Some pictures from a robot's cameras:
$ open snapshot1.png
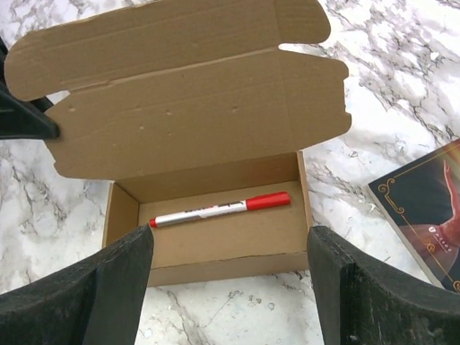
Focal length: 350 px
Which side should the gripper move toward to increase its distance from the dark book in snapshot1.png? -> Left
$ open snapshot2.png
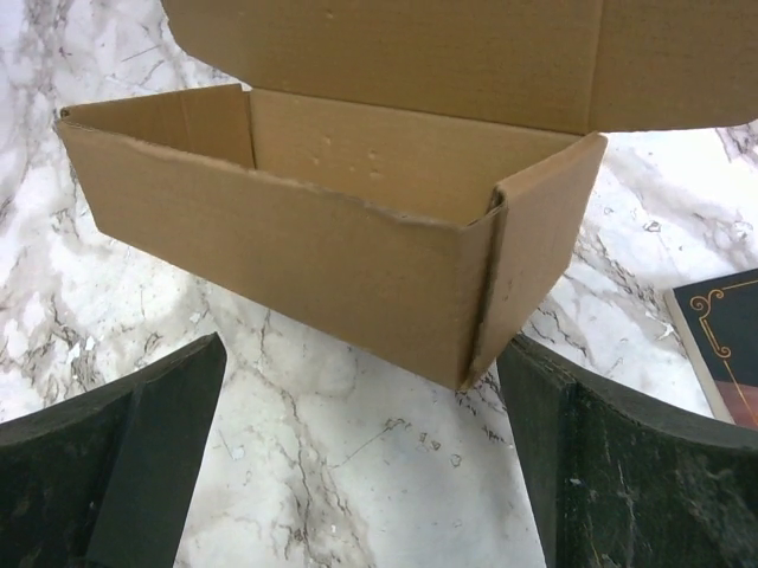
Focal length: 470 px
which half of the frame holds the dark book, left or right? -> Right
